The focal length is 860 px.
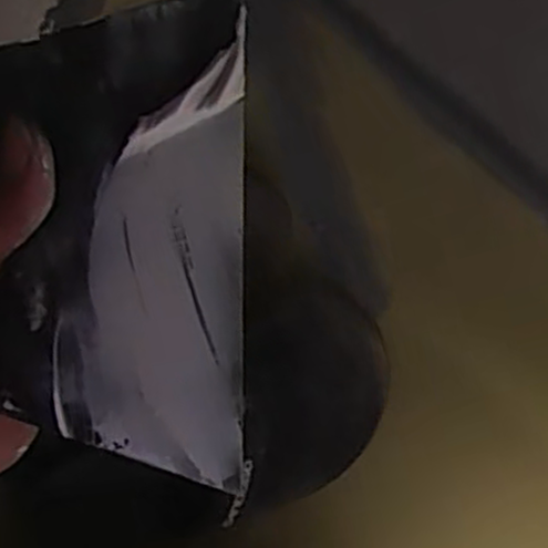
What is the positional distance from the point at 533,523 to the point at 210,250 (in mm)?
356

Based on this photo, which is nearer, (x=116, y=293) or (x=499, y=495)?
(x=116, y=293)

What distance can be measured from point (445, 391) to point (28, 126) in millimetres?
364

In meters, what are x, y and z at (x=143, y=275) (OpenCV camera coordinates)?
(-0.041, 0.000, 0.272)

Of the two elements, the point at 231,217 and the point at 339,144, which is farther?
the point at 339,144

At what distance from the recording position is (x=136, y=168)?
26.8 cm

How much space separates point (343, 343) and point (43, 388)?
0.258 meters

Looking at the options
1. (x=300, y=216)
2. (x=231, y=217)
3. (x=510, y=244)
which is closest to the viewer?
(x=231, y=217)

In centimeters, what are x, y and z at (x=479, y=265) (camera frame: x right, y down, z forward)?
(12.7, -0.5, 53.2)

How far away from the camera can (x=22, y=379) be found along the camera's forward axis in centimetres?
28.9

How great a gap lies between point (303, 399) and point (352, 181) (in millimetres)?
138

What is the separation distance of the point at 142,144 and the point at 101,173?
0.056 ft

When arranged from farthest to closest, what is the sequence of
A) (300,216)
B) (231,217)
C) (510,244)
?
(300,216) → (510,244) → (231,217)

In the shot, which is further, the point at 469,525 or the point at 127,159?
the point at 469,525

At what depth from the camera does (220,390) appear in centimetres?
26.6

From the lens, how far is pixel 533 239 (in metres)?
0.512

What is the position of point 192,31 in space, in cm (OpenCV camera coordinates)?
(-2.4, -7.1, 26.0)

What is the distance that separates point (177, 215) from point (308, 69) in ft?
0.867

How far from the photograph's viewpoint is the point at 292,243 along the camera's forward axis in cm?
58.6

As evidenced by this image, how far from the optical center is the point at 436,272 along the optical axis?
1.786 feet

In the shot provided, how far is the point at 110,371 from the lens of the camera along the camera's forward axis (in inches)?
11.02

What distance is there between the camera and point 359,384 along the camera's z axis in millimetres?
508

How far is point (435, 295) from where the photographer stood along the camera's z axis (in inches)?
21.64
